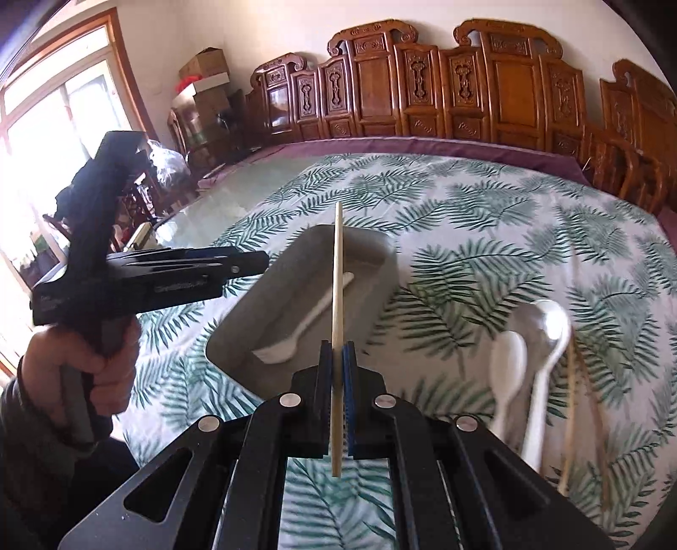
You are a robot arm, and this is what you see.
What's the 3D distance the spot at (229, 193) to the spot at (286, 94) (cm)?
115.4
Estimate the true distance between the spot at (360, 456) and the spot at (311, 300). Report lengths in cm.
24.5
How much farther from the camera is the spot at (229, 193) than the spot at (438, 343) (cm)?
46.6
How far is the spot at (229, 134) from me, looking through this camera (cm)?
148.7
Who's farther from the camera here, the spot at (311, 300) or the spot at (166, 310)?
spot at (166, 310)
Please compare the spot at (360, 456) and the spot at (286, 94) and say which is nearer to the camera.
spot at (360, 456)
